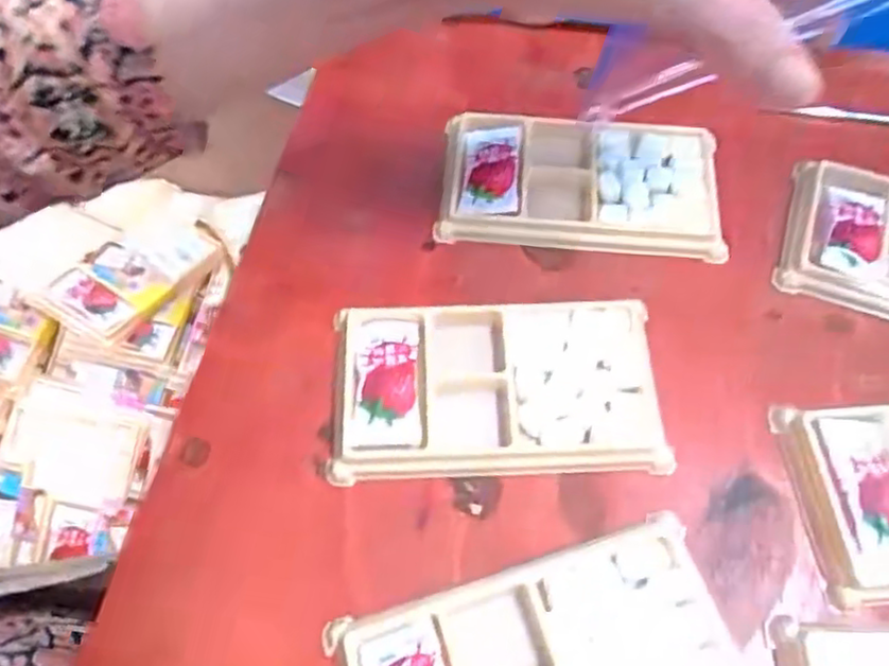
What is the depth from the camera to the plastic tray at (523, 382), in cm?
30.2
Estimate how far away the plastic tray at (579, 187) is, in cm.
35.9
